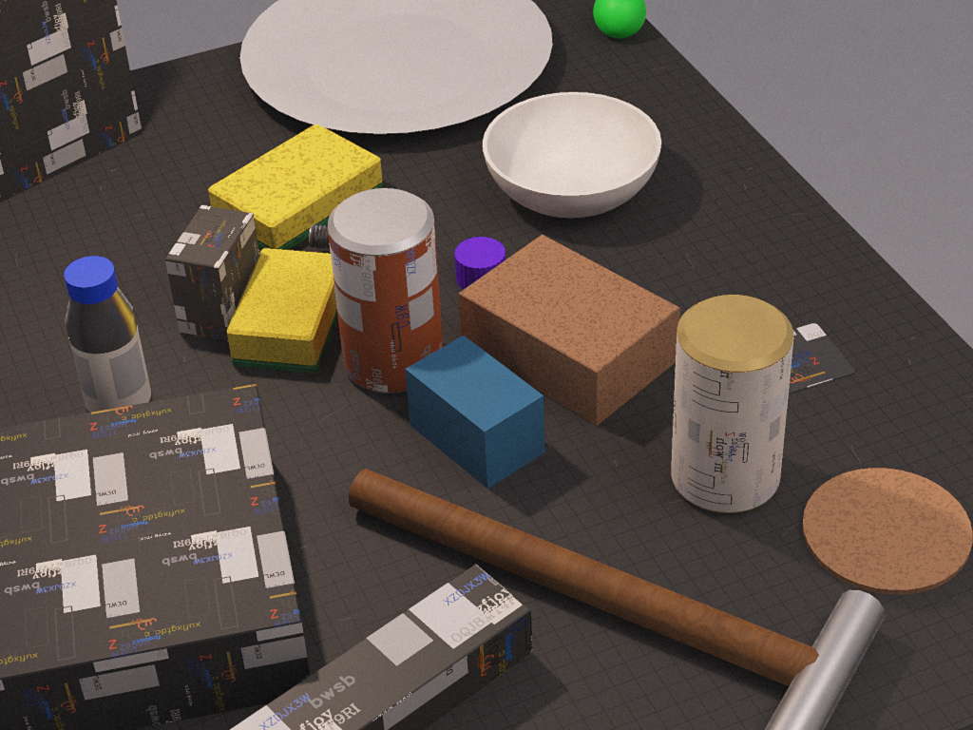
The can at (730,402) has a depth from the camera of one hundred five centimetres.
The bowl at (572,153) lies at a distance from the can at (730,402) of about thirty-nine centimetres.
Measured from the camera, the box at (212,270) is one hundred twenty-one centimetres away.
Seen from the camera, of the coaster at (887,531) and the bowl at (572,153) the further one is the bowl.
